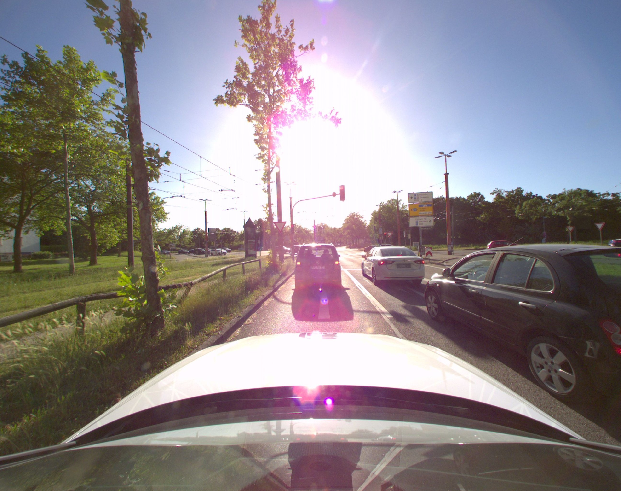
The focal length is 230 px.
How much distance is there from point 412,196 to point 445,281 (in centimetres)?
1988

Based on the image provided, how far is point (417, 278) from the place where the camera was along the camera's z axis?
26.6 ft

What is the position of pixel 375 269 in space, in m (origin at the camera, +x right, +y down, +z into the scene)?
(2.29, 0.93, 8.75)

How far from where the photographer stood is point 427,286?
4.99m

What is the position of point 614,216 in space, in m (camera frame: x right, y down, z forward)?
(65.79, -6.05, 50.96)

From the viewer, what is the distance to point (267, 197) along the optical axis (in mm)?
12488

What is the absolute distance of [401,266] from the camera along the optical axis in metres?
8.20

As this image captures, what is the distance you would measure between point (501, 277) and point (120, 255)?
6364cm

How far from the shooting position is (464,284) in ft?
12.3

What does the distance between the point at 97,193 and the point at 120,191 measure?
7.34ft

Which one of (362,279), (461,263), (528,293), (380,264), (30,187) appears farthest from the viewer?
(30,187)

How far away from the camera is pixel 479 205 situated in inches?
2482

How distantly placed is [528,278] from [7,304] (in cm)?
1206

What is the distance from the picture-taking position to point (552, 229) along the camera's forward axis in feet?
181

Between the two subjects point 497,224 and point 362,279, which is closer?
point 362,279

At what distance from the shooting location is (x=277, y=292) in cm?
767

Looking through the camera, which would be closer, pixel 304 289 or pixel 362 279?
pixel 304 289

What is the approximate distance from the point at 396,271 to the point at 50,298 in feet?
35.9

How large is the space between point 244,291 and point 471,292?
5.70 metres

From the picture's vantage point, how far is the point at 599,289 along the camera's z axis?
84.9 inches

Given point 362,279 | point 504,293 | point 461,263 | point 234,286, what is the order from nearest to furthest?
1. point 504,293
2. point 461,263
3. point 234,286
4. point 362,279

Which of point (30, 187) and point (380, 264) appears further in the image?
point (30, 187)

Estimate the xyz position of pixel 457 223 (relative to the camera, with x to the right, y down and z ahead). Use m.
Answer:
(36.71, -5.36, 59.98)
